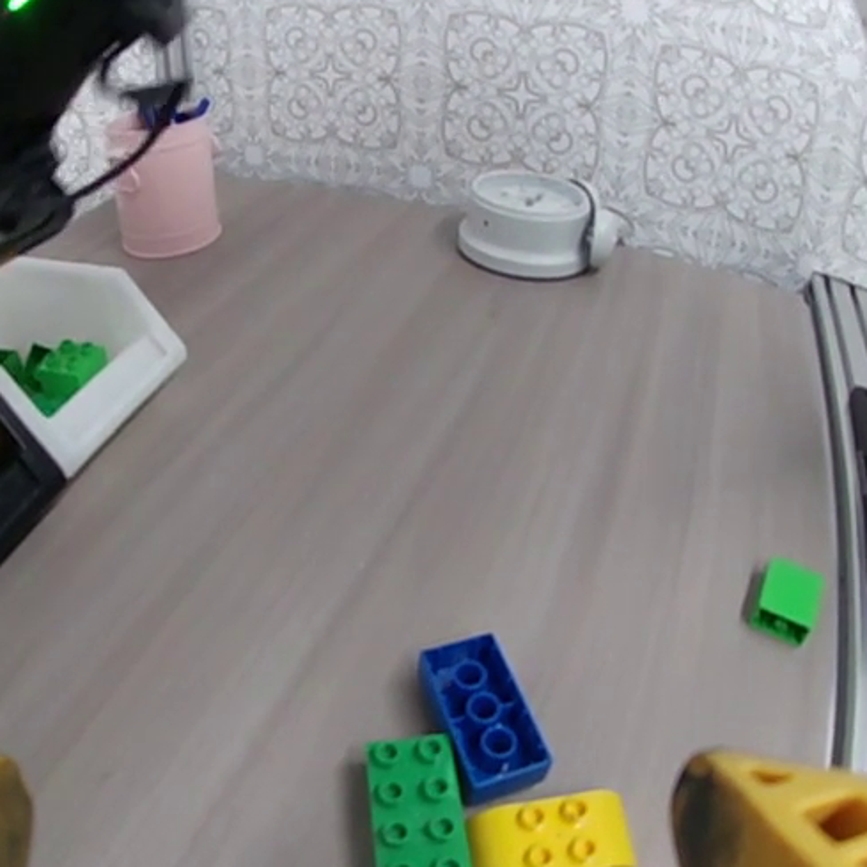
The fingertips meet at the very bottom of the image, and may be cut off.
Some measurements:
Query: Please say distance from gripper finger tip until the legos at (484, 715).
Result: Approximately 7.8 in.
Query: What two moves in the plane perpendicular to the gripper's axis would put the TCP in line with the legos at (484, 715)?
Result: Right by 2.2 in, down by 5.2 in.
